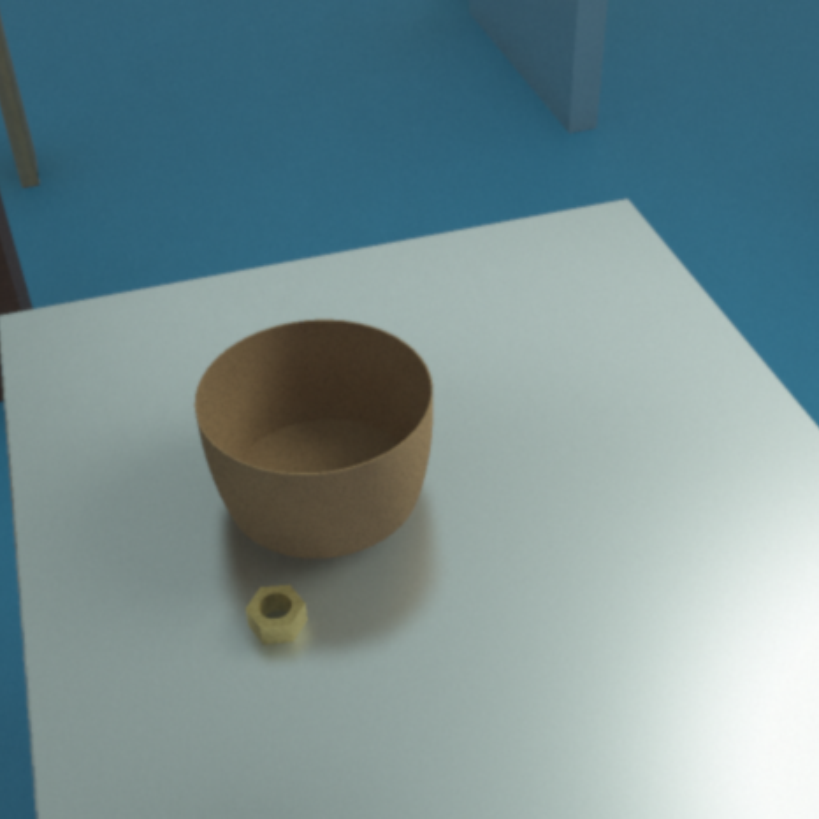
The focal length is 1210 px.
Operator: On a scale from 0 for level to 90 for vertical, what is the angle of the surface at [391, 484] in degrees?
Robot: 87 degrees.
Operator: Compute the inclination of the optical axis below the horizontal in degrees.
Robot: 41 degrees.
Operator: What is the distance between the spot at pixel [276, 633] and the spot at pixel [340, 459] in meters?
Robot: 0.196 m.
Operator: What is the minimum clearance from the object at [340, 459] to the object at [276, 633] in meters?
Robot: 0.039 m.
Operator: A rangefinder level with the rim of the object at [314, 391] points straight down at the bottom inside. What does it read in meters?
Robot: 0.102 m.
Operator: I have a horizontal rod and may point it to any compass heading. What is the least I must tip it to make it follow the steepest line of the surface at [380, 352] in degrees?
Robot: 88 degrees.
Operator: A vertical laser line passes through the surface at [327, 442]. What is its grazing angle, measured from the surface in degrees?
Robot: 90 degrees.
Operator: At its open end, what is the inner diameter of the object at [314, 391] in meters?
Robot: 0.184 m.
